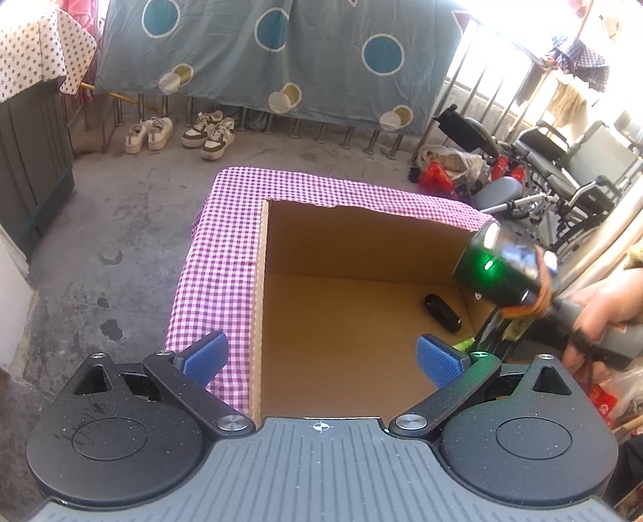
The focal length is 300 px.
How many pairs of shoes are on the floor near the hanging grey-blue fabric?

Two pairs

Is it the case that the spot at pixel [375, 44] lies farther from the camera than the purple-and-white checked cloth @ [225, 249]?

Yes.

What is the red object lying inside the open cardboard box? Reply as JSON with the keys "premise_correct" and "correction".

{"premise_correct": false, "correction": "The small object lying in the box is black, not red."}

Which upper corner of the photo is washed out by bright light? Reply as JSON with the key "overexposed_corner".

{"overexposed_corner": "upper right"}

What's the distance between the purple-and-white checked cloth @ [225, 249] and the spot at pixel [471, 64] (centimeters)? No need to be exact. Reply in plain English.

Close to 155cm.

